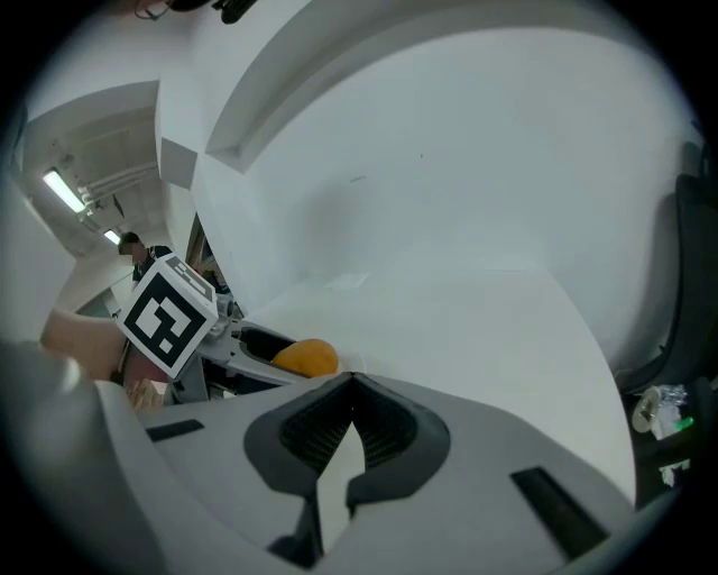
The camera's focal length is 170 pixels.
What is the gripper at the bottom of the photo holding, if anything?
Nothing
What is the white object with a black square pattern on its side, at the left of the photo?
A cube with printed markers
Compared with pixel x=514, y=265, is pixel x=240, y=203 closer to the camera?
No.
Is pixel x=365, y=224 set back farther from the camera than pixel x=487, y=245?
Yes.
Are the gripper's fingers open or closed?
Closed, with the tips together
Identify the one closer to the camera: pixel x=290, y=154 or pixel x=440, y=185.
Pixel x=440, y=185.
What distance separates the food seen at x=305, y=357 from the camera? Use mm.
194 millimetres.
